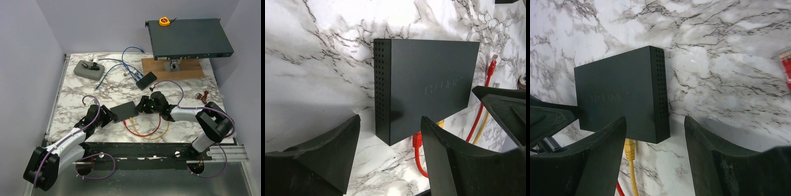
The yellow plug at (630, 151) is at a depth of 20.3 centimeters.
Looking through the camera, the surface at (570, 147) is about 7.9 centimeters away.
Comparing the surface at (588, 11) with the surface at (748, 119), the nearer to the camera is the surface at (748, 119).
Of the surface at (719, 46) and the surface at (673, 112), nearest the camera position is the surface at (719, 46).
